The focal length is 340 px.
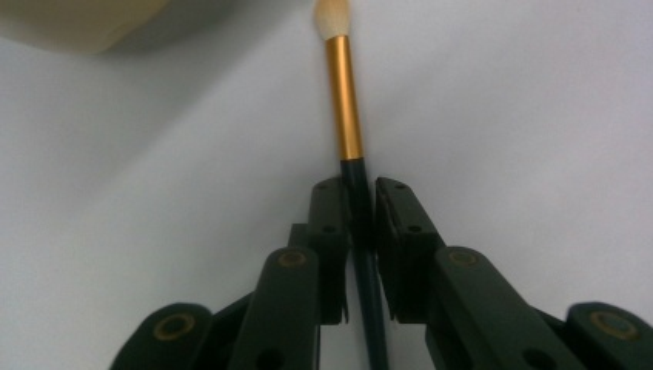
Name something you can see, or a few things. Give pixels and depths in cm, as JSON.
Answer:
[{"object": "gold-banded brush", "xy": [344, 99], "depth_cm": 9.6}]

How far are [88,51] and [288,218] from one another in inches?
2.81

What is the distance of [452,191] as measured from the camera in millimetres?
111

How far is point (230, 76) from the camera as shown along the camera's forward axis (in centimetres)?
9.9

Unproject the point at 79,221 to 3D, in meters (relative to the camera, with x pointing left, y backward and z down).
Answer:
(0.076, -0.101, 0.011)

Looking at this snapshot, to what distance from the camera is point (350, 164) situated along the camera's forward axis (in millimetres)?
92

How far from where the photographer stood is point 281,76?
0.101m

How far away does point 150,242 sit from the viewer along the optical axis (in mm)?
104

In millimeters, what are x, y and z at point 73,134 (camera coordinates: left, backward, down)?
(75, -98, -15)

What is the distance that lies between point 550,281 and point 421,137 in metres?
0.071

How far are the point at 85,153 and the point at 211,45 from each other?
50 millimetres

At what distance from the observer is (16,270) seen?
0.102 m

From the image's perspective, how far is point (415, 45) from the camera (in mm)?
103

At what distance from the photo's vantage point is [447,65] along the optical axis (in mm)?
105

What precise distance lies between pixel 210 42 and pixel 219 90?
0.045 ft

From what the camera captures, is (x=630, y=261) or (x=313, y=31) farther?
(x=630, y=261)
